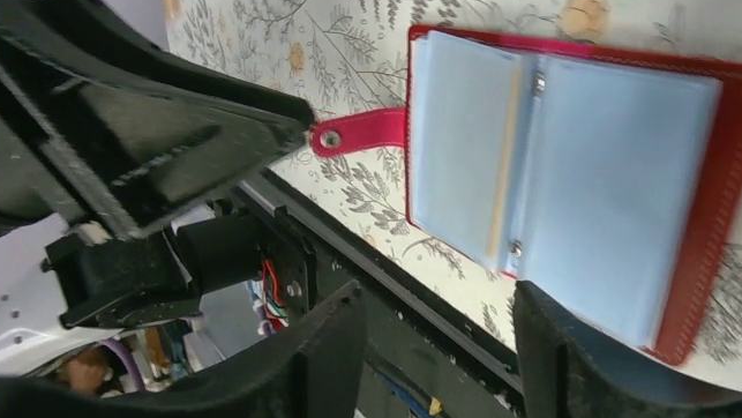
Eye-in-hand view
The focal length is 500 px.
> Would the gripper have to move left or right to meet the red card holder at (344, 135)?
Left
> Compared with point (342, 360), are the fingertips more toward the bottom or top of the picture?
Top
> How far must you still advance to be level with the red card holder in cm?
About 11.8 centimeters
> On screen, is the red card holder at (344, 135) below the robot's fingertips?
No
